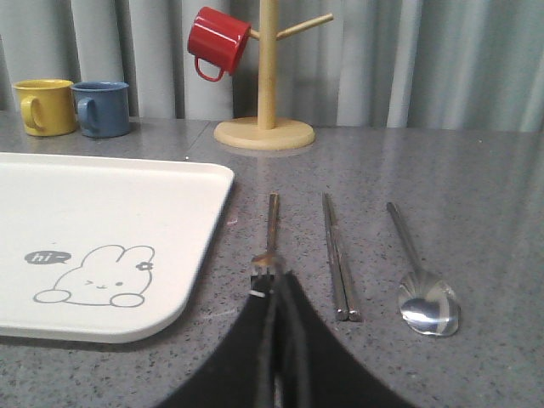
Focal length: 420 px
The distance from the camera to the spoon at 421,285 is 28 cm.
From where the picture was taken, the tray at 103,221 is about 35 cm away.
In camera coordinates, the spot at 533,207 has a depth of 41 cm.
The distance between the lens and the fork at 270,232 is 35 cm.
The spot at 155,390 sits 20 cm from the camera.
